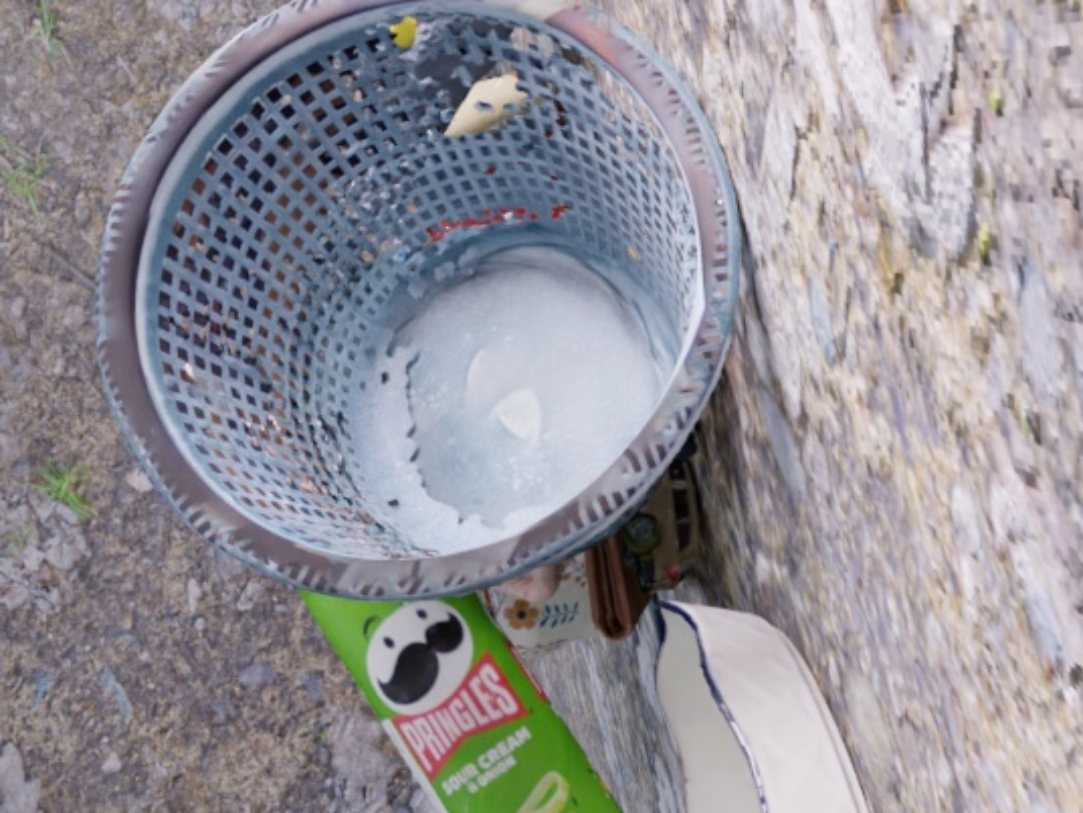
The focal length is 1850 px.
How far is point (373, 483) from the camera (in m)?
0.90
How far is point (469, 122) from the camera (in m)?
0.95
